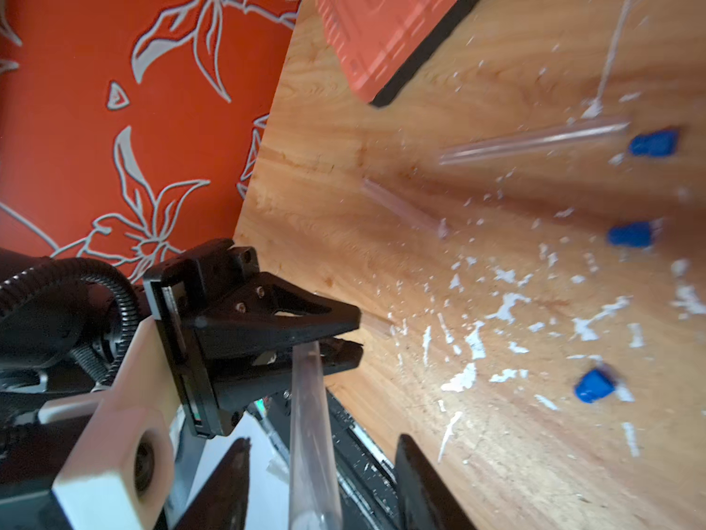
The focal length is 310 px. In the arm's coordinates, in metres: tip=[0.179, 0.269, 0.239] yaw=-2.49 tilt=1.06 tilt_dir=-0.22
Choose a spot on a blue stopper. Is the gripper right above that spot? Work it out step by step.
Blue stopper: at (594, 387)
Where the gripper would land: (549, 403)
Error right in the picture ≈ 0.030 m
Error up in the picture ≈ 0.013 m
Picture right, in the arm's axes = (cos(yaw), sin(yaw)) = (cos(-2.49), sin(-2.49)) = (-0.795, -0.606)
Picture up, in the arm's axes = (-sin(yaw), cos(yaw)) = (0.606, -0.795)
Move = error right × picture right + error up × picture up = 0.030 × (-0.795, -0.606) + 0.013 × (0.606, -0.795) = (-0.016, -0.029) m
Target = tip + move = (0.179, 0.269) + (-0.016, -0.029) = (0.163, 0.240) m
Length of the move = √((-0.016)² + (-0.029)²) = 0.033 m
Lined up (within 0.02 m)? 0.033 ≥ 0.02, so no
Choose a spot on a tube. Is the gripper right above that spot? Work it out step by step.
Tube: at (588, 130)
Where the gripper would land: (549, 403)
Error right in the picture ≈ 0.055 m
Error up in the picture ≈ 0.193 m
Picture right, in the arm's axes = (cos(yaw), sin(yaw)) = (cos(-2.49), sin(-2.49)) = (-0.795, -0.606)
Picture up, in the arm's axes = (-sin(yaw), cos(yaw)) = (0.606, -0.795)
Move = error right × picture right + error up × picture up = 0.055 × (-0.795, -0.606) + 0.193 × (0.606, -0.795) = (0.073, -0.187) m
Target = tip + move = (0.179, 0.269) + (0.073, -0.187) = (0.252, 0.082) m
Length of the move = √(0.073² + (-0.187)²) = 0.201 m
Lined up (within 0.02 m)? 0.201 ≥ 0.02, so no
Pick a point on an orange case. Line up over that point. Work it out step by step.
Orange case: at (385, 36)
Where the gripper would land: (549, 403)
Error right in the picture ≈ -0.086 m
Error up in the picture ≈ 0.357 m
Picture right, in the arm's axes = (cos(yaw), sin(yaw)) = (cos(-2.49), sin(-2.49)) = (-0.795, -0.606)
Picture up, in the arm's axes = (-sin(yaw), cos(yaw)) = (0.606, -0.795)
Move = error right × picture right + error up × picture up = -0.086 × (-0.795, -0.606) + 0.357 × (0.606, -0.795) = (0.285, -0.232) m
Target = tip + move = (0.179, 0.269) + (0.285, -0.232) = (0.464, 0.037) m
Length of the move = √(0.285² + (-0.232)²) = 0.367 m
Lined up before the move (within 0.02 m)? 0.367 ≥ 0.02, so no
